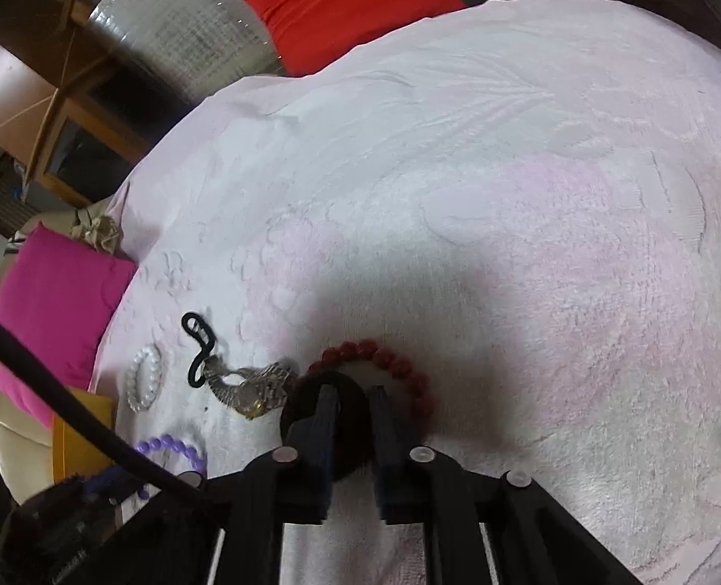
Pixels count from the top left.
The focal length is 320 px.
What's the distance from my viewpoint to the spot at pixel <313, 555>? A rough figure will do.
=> 4 inches
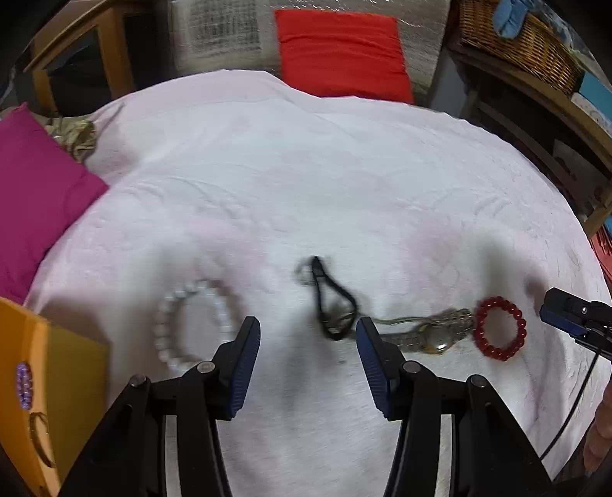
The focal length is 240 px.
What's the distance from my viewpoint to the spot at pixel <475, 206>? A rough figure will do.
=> 9 inches
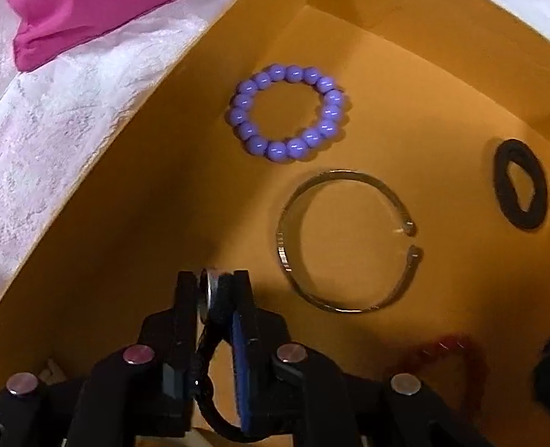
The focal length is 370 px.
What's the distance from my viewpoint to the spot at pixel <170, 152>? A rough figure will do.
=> 6 inches
